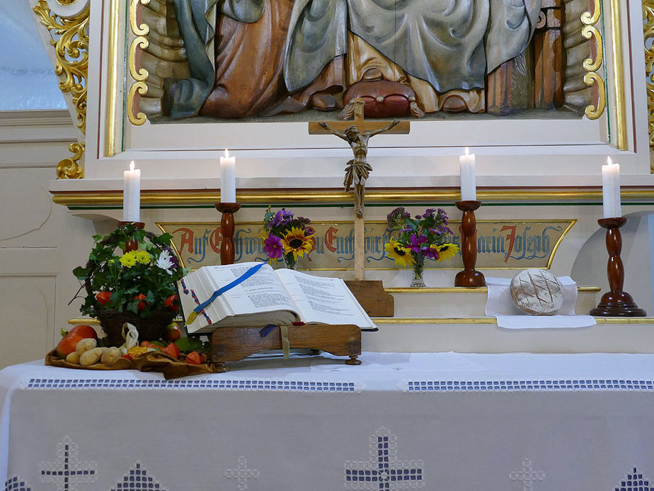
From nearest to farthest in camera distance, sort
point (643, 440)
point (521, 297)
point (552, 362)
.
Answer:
point (643, 440), point (552, 362), point (521, 297)

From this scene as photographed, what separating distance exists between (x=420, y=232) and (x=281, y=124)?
0.81 metres

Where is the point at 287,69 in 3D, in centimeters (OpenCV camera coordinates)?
(-17, -77, 274)

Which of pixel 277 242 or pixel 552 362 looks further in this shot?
pixel 277 242

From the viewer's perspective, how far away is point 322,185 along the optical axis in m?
2.44

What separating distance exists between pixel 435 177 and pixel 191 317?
128cm

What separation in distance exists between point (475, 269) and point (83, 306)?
1.45 metres

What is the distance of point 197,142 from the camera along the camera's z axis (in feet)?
8.65

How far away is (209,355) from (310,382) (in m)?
0.25

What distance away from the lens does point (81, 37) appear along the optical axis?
2723 millimetres

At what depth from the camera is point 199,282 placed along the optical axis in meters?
1.58

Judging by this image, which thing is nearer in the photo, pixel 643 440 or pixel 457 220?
pixel 643 440

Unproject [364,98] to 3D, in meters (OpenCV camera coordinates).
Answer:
(0.16, -0.63, 2.66)

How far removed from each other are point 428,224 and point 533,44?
114cm

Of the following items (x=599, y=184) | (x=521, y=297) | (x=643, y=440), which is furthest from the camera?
(x=599, y=184)

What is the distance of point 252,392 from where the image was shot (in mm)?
1316

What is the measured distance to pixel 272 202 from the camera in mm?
2473

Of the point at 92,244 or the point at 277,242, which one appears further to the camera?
the point at 92,244

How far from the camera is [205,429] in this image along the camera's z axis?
1.31m

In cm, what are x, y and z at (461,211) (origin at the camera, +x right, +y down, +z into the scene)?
(53, -13, 245)

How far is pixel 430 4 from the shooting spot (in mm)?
2748

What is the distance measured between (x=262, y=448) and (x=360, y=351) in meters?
0.35

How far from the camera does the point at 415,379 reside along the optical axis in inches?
52.4
